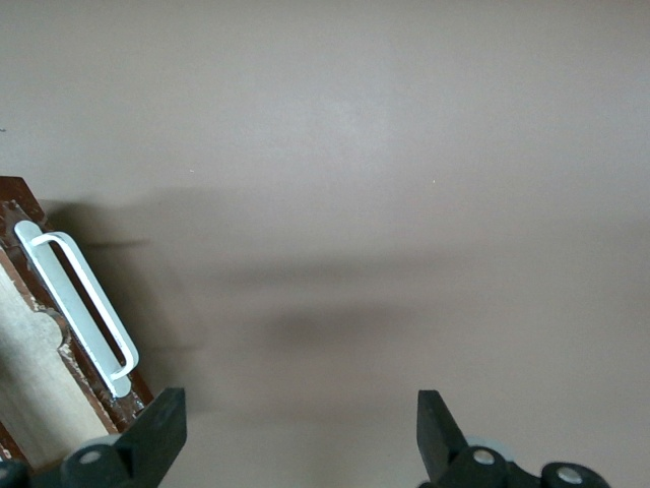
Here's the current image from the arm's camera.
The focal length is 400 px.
- How far away from the viewer does the surface at <232, 369> sit (centimeters)?
- Approx. 60 cm
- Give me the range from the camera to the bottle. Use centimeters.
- I can't find the bottle in this picture.
- From where the camera is, is the handle the more distant one compared to the surface at <194, 153>? (Y/N)
- N
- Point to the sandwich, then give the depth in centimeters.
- The camera can't see the sandwich from here.
- distance from camera to the surface at <562, 25> (centimeters)?
- Approx. 50 cm
